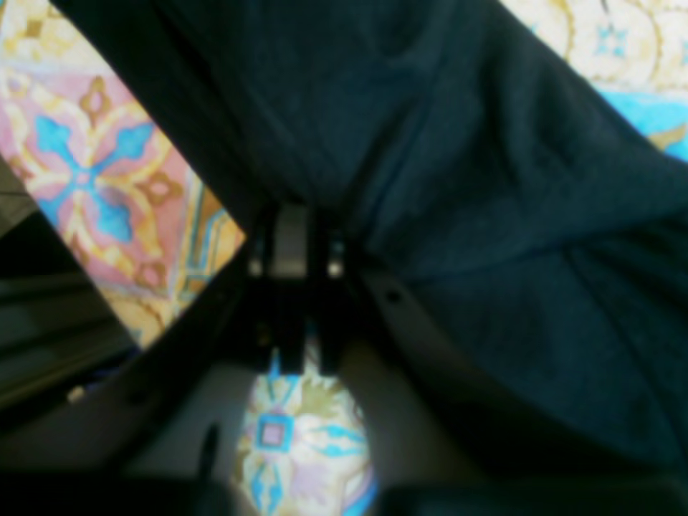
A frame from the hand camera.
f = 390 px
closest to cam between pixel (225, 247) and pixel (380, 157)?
Pixel (380, 157)
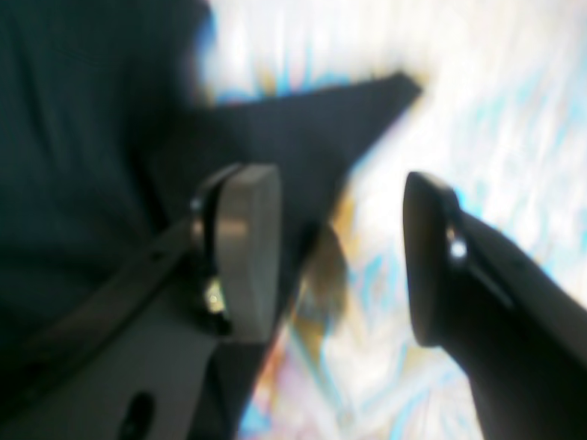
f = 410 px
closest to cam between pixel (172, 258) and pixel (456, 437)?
Pixel (172, 258)
